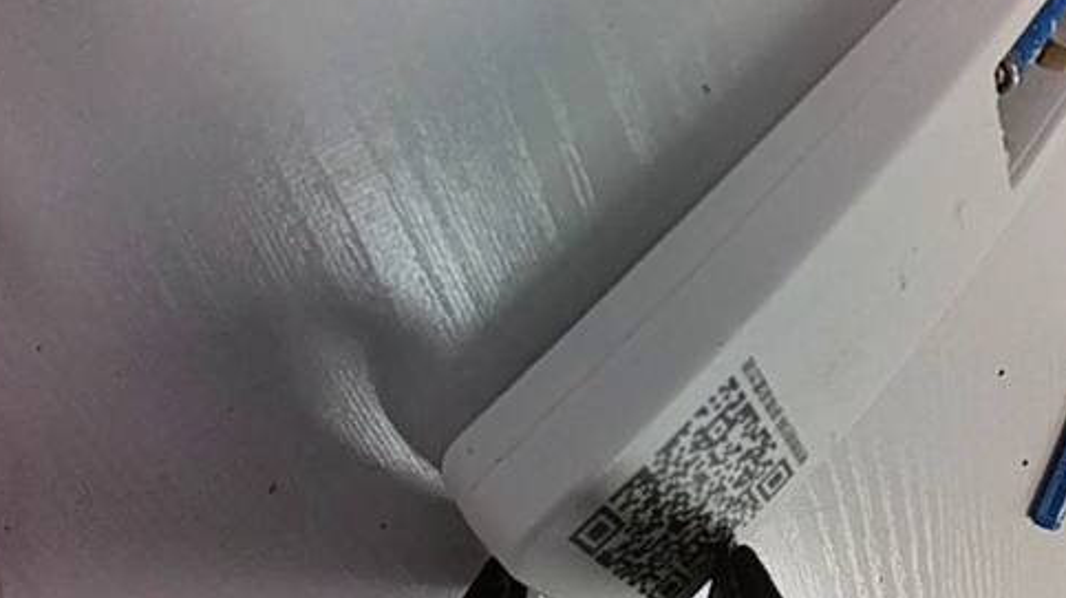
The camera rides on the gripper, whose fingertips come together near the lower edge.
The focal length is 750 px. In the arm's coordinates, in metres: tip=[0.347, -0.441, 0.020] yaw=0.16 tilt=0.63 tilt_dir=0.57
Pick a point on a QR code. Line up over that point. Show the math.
QR code: at (656, 532)
Spot straight below the gripper: (616, 587)
Error right in the picture ≈ -0.002 m
Error up in the picture ≈ 0.018 m
Picture right, in the arm's axes = (cos(yaw), sin(yaw)) = (cos(0.16), sin(0.16)) = (0.987, 0.159)
Picture up, in the arm's axes = (-sin(yaw), cos(yaw)) = (-0.159, 0.987)
Move = error right × picture right + error up × picture up = -0.002 × (0.987, 0.159) + 0.018 × (-0.159, 0.987) = (-0.005, 0.017) m
New position = tip + move = (0.347, -0.441) + (-0.005, 0.017) = (0.342, -0.424) m
Distance to move = √((-0.005)² + 0.017²) = 0.018 m
Lined up already (within 0.02 m)? 0.018 < 0.02, so yes
